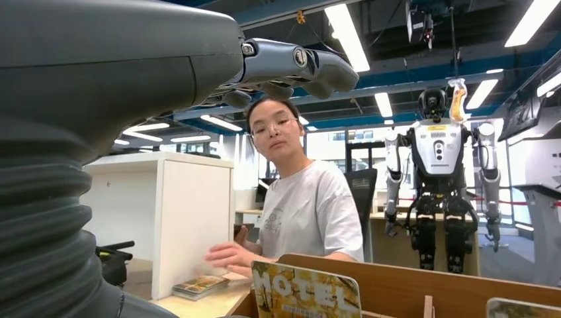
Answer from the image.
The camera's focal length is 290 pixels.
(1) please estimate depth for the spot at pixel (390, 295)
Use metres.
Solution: 0.155 metres
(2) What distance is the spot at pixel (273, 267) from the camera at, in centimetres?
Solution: 13.2 centimetres
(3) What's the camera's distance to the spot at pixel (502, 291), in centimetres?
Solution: 13.2 centimetres
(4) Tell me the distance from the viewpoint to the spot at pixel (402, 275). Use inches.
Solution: 6.1 inches
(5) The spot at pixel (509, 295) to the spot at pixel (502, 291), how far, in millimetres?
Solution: 3 millimetres
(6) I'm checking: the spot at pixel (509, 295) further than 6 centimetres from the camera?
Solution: yes
